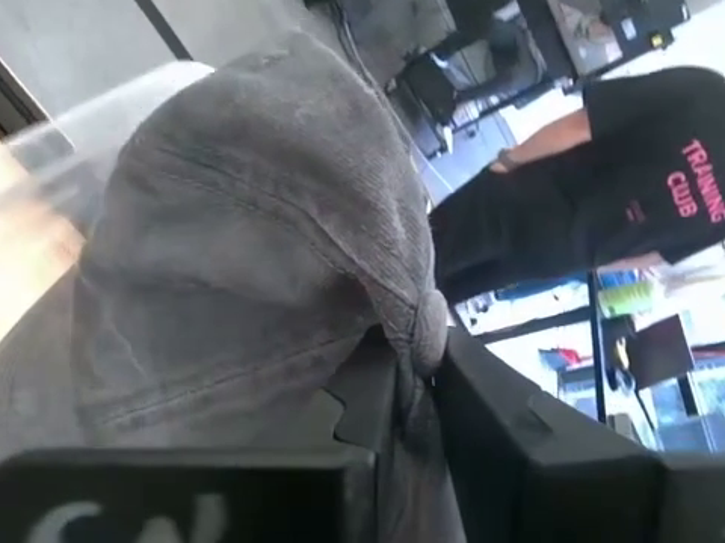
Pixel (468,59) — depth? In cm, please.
approx. 312.8 cm
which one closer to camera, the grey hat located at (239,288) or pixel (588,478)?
pixel (588,478)
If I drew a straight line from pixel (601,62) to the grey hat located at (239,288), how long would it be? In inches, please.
approx. 121.0 in
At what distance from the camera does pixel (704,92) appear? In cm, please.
approx. 117.6 cm
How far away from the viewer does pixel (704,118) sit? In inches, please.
approx. 46.5 in
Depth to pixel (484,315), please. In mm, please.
approx. 3102 mm
